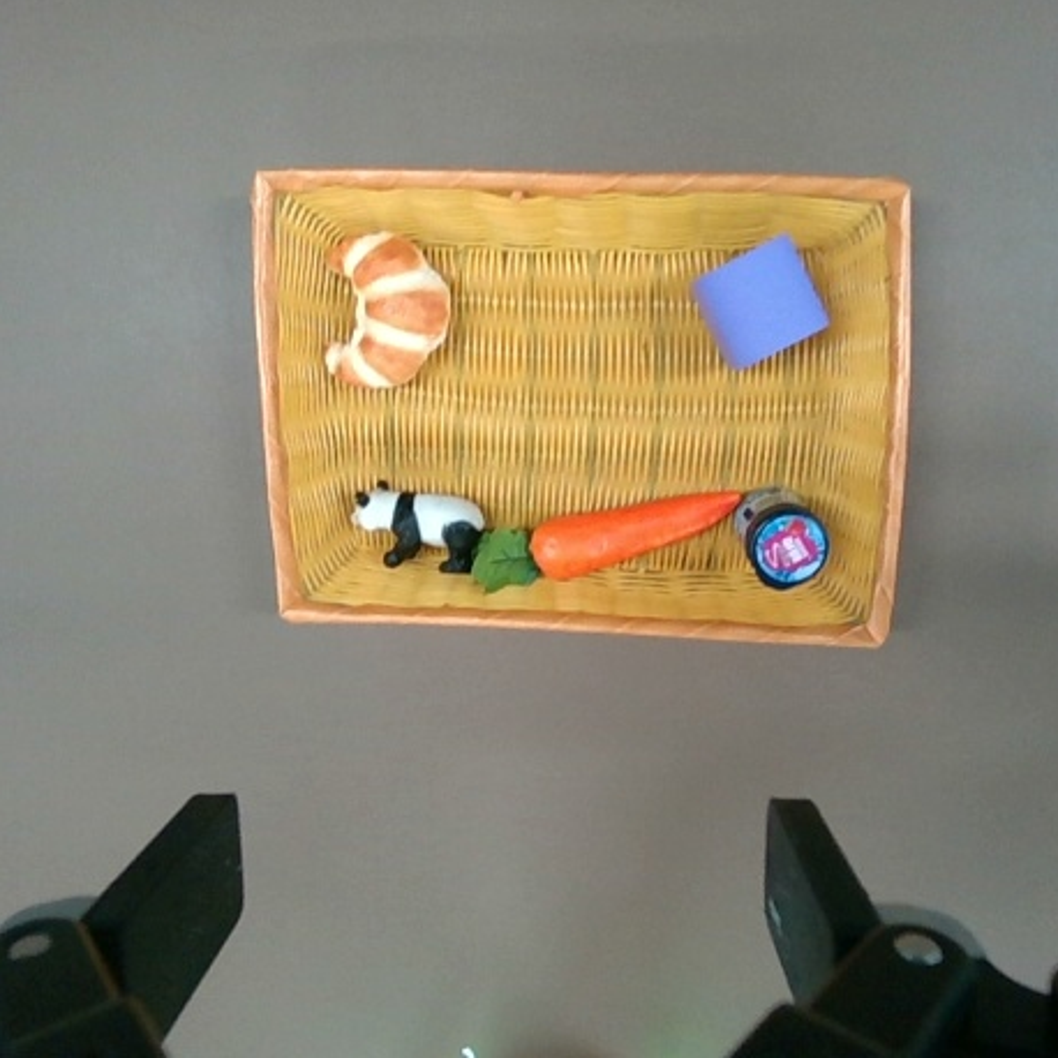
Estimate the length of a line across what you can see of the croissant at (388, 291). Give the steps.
True span ≈ 9.6 cm
Opposite edges: (386, 387), (390, 235)
Span in pixels = sqrt((390 - 386)^2 + (387 - 235)^2) = 152 px
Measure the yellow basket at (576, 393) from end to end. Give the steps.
True span ≈ 40.1 cm
Opposite edges: (263, 402), (905, 412)
Span in pixels = sqrt((905 - 263)^2 + (412 - 402)^2) = 642 px
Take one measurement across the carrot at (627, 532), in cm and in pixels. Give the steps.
True span ≈ 14.0 cm
Opposite edges: (532, 556), (736, 505)
Span in pixels = sqrt((736 - 532)^2 + (556 - 505)^2) = 210 px
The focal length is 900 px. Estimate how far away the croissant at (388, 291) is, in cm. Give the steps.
Depth = focal length * true span / span in pixels = 900 * 9.6 / 152 = 56.8 cm
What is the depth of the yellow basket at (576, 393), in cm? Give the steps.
Depth = focal length * true span / span in pixels = 900 * 40.1 / 642 = 56.2 cm
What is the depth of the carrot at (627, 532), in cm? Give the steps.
Depth = focal length * true span / span in pixels = 900 * 14.0 / 210 = 60.0 cm
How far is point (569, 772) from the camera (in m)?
0.664
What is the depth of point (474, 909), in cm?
68.8
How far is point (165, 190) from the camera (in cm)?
61.2
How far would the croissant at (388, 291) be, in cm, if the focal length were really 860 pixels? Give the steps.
Depth = focal length * true span / span in pixels = 860 * 9.6 / 152 = 54.3 cm
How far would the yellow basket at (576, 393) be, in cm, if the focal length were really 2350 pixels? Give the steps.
Depth = focal length * true span / span in pixels = 2350 * 40.1 / 642 = 146.8 cm
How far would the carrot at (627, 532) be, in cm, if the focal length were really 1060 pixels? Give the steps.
Depth = focal length * true span / span in pixels = 1060 * 14.0 / 210 = 70.7 cm
